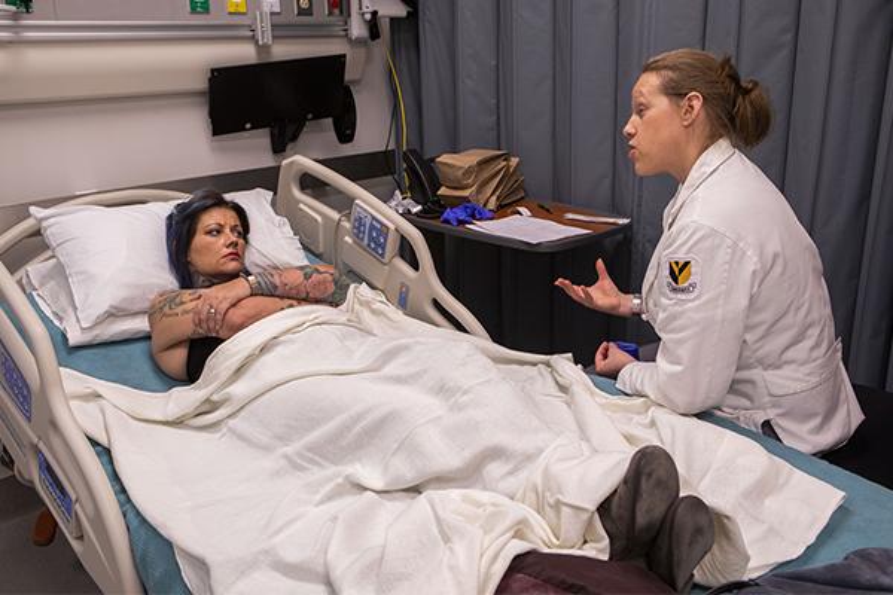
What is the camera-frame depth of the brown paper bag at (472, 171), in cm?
279.1
